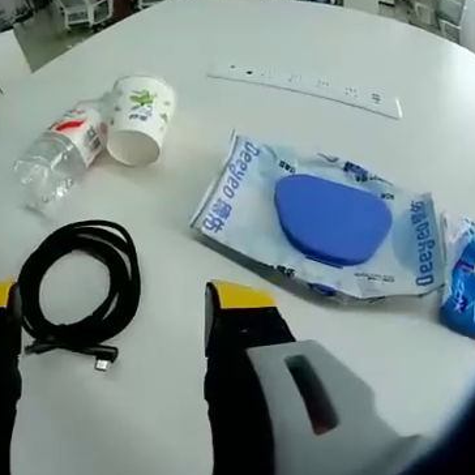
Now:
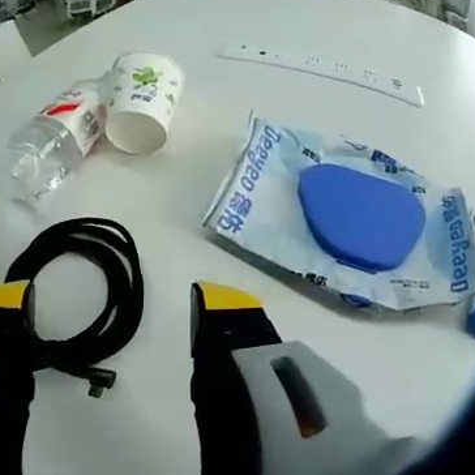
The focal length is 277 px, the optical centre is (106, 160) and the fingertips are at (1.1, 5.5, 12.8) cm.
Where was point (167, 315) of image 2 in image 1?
[161, 301]
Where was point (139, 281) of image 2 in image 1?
[136, 273]
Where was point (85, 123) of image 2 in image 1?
[88, 138]
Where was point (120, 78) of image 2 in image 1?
[119, 100]
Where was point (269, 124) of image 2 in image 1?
[249, 141]
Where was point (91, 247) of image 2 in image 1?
[96, 245]
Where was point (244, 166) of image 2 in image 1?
[226, 177]
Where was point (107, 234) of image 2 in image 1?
[109, 234]
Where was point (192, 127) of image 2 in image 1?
[183, 142]
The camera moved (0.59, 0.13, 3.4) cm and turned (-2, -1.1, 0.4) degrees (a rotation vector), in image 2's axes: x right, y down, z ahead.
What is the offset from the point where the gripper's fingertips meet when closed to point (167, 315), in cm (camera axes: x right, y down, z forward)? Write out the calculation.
Match in image 1: (161, 301)
Lens distortion: too large to triangulate
Estimated depth: about 13.9 cm
Right of the camera: about 3.5 cm
Down from the camera: about 9.0 cm
Offset = (right, down, depth) - fingertips = (3.5, 9.0, 13.9) - (1.1, 5.5, 12.8) = (2.4, 3.5, 1.1) cm
Would the fingertips close on that exact spot? no
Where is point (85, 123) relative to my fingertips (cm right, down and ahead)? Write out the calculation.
Match in image 1: (88, 138)
Lens distortion: small
Without the rotation = (88, 138) rotated by (2, 1.1, -0.4) degrees = (93, 128)
Disparity in x = 93 - 85 = 8 px, too small to triangulate
Estimated depth: about 24.6 cm
Right of the camera = (x - centre x) * depth / focal length = (85 - 106) * 24.6 / 277 = -1.9 cm
Down from the camera = (y - centre y) * depth / focal length = (123 - 160) * 24.6 / 277 = -3.3 cm
Offset = (right, down, depth) - fingertips = (-1.9, -3.3, 24.6) - (1.1, 5.5, 12.8) = (-3.0, -8.8, 11.8) cm
Would the fingertips close on that exact spot? no
